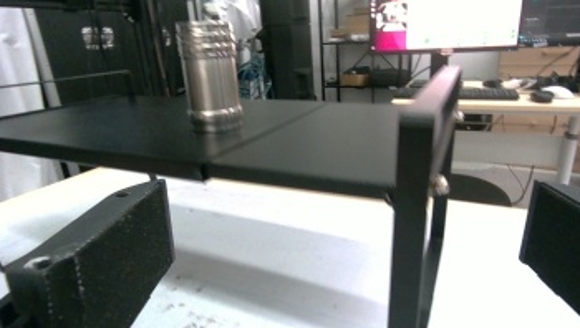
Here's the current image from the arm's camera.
Would pixel <25, 90> be farther from the viewpoint than pixel <62, 196>?
Answer: yes
What depth would a depth sensor at the camera report for pixel <421, 14>? No need to be exact.
Answer: Looking through the camera, pixel <421, 14> is about 148 cm away.
In three-dimensional space, how far apart are pixel <421, 14> and pixel <25, 90>? No need to be exact.
Answer: A string stretched from pixel <421, 14> to pixel <25, 90> would measure 174 cm.
